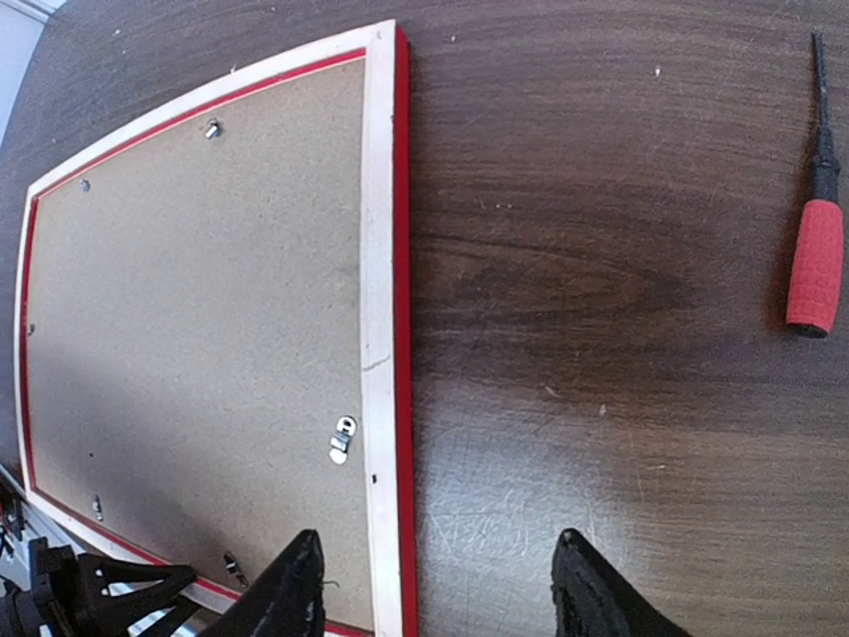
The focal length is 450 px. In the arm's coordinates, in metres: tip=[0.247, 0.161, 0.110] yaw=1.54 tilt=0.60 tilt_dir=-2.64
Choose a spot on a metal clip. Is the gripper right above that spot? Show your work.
Metal clip: at (346, 427)
Spot straight below the gripper: (515, 461)
Offset right in the image: about -0.075 m
Offset up in the image: about 0.014 m
Image right, in the arm's axes = (cos(yaw), sin(yaw)) = (cos(1.54), sin(1.54)) = (0.031, 1.000)
Image up, in the arm's axes = (-sin(yaw), cos(yaw)) = (-1.000, 0.031)
Move = offset right * image right + offset up * image up = -0.075 * (0.031, 1.000) + 0.014 * (-1.000, 0.031) = (-0.016, -0.075) m
New position = tip + move = (0.247, 0.161) + (-0.016, -0.075) = (0.231, 0.086) m
Length of the move = sqrt((-0.016)^2 + (-0.075)^2) = 0.077 m
Lined up (within 0.02 m)? 0.077 >= 0.02, so no
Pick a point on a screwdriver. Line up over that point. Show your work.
Screwdriver: at (817, 259)
Spot straight below the gripper: (515, 461)
Offset right in the image: about 0.134 m
Offset up in the image: about 0.077 m
Image right, in the arm's axes = (cos(yaw), sin(yaw)) = (cos(1.54), sin(1.54)) = (0.031, 1.000)
Image up, in the arm's axes = (-sin(yaw), cos(yaw)) = (-1.000, 0.031)
Move = offset right * image right + offset up * image up = 0.134 * (0.031, 1.000) + 0.077 * (-1.000, 0.031) = (-0.073, 0.136) m
New position = tip + move = (0.247, 0.161) + (-0.073, 0.136) = (0.174, 0.297) m
Length of the move = sqrt((-0.073)^2 + 0.136^2) = 0.154 m
Lined up to begin with (within 0.02 m)? 0.154 >= 0.02, so no
